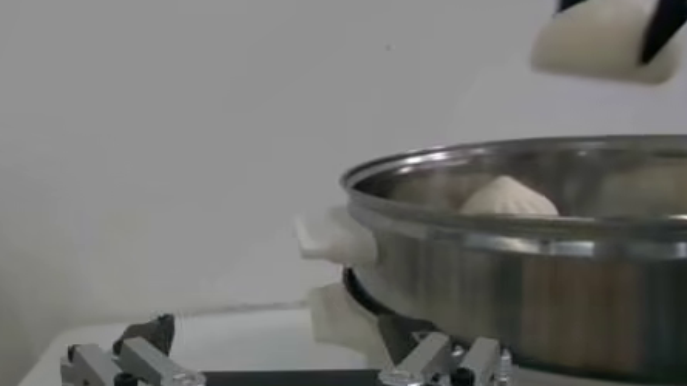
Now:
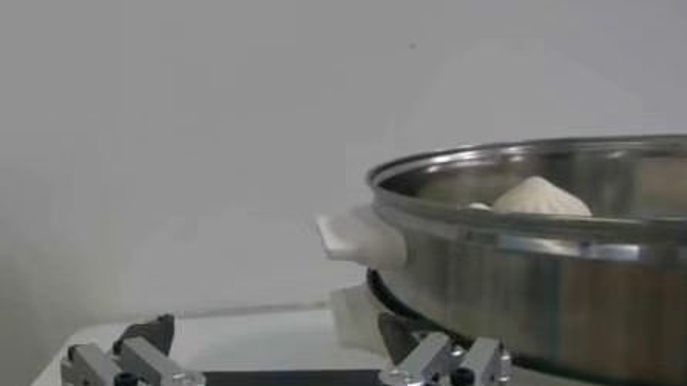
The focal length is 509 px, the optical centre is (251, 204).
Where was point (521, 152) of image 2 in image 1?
[489, 152]
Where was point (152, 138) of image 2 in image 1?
[135, 140]
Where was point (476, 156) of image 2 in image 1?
[447, 157]
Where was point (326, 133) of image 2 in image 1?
[307, 134]
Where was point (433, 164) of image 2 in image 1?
[405, 165]
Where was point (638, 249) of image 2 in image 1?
[592, 245]
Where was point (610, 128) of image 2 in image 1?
[581, 127]
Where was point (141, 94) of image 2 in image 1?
[123, 97]
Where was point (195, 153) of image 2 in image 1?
[178, 155]
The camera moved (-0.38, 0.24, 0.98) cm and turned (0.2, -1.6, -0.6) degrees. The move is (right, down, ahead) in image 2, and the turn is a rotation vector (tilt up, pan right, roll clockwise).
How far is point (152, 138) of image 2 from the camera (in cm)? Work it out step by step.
Match in image 1: (135, 140)
Lens distortion: small
With the camera's turn undone = (135, 140) rotated by (-0.2, 1.6, 0.6) degrees = (151, 141)
Disparity in y = 141 - 138 = 3 px, too small to triangulate
Depth by eye ≈ 64.8 cm
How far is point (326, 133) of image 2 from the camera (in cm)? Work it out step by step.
Match in image 1: (307, 134)
Lens distortion: small
With the camera's turn undone = (307, 134) rotated by (-0.2, 1.6, 0.6) degrees = (322, 136)
Disparity in x = 322 - 326 = -4 px, too small to triangulate
Depth by eye ≈ 63.4 cm
